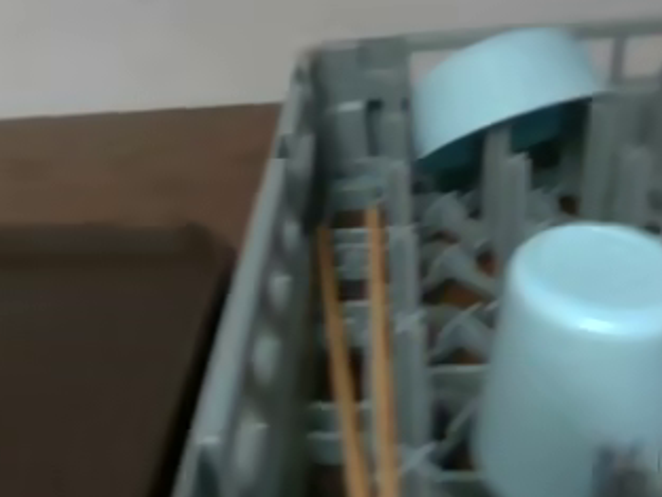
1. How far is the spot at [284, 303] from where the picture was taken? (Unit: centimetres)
The spot at [284, 303] sits about 28 centimetres away.
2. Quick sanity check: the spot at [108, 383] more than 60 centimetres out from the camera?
no
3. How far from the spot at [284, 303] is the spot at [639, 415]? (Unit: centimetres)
It comes to 13 centimetres.
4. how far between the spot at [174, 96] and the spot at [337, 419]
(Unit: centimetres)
roughly 42 centimetres
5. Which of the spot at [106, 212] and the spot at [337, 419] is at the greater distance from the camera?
It's the spot at [106, 212].
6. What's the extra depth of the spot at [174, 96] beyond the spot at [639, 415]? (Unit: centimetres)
Close to 42 centimetres.
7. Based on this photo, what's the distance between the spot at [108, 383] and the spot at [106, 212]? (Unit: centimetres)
Best guess: 18 centimetres.
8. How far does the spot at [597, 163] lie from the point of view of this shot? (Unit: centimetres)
Approximately 37 centimetres.
